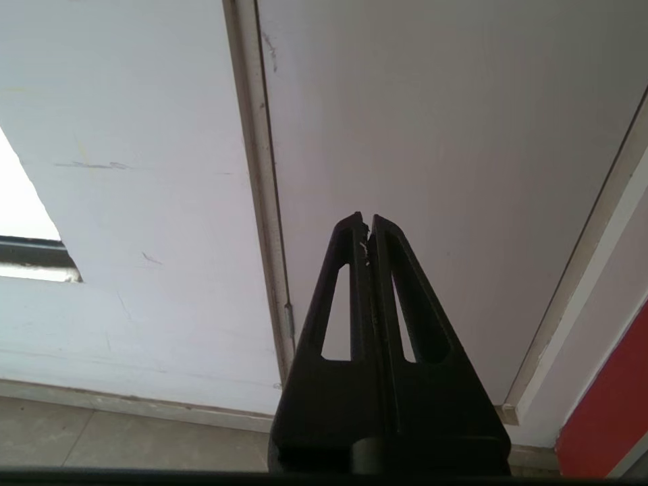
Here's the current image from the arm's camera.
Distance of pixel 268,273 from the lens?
I'd say 848 millimeters.
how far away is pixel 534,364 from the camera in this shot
919 millimeters or so.
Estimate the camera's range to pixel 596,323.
It's 777 millimeters away.
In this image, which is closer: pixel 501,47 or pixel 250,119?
The closer one is pixel 501,47.
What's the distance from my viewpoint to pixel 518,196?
Looks like 684 millimeters.
